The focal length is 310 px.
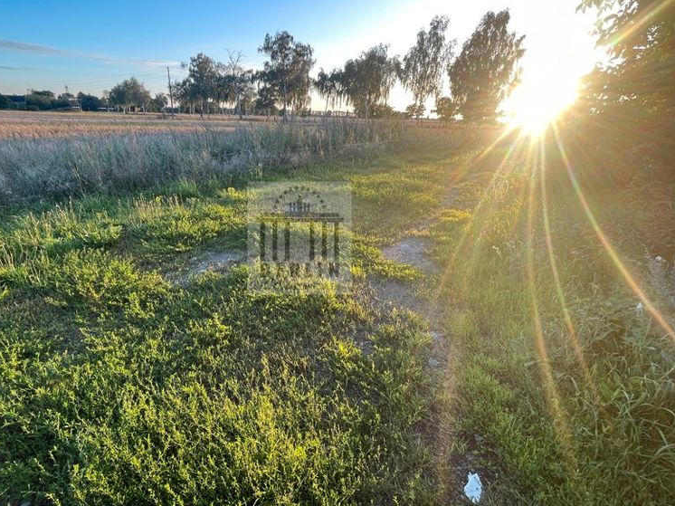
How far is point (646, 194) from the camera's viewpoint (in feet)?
14.2

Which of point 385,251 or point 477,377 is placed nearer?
point 477,377

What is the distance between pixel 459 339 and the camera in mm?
2921

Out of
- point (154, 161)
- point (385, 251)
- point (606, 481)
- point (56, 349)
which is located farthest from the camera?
point (154, 161)

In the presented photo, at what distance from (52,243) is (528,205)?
23.8ft

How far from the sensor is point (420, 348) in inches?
110

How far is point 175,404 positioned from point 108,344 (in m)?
0.98

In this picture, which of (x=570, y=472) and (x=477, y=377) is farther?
(x=477, y=377)

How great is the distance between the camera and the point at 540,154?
629 cm

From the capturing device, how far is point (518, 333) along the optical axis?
9.61 ft

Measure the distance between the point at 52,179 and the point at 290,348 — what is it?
7110 millimetres

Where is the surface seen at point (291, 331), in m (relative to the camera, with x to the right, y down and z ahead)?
(-0.45, 0.71, 2.84)

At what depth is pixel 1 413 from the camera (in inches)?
68.9

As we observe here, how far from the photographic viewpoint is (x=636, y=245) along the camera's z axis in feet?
12.1

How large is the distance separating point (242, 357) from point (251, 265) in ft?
5.07

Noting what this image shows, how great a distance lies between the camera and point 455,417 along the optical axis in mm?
2186

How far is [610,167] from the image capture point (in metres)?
4.81

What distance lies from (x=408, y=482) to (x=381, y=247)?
10.9 feet

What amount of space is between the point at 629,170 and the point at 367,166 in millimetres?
7263

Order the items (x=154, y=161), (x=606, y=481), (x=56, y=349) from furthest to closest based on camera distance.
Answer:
(x=154, y=161)
(x=56, y=349)
(x=606, y=481)

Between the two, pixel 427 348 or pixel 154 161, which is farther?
pixel 154 161

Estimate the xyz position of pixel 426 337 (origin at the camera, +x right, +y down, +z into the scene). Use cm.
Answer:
(74, 72, 288)

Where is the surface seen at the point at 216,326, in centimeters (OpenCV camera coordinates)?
(-113, 66, 273)
